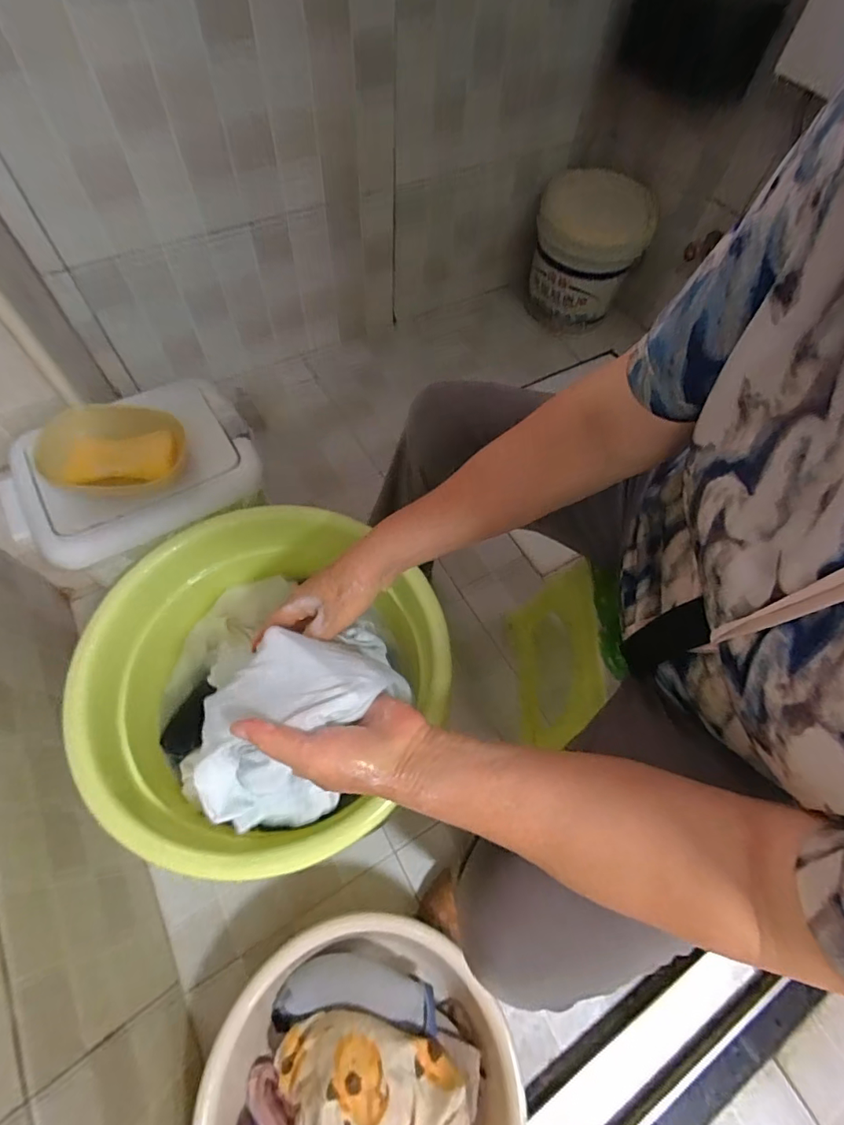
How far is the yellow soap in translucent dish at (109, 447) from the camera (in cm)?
52.9
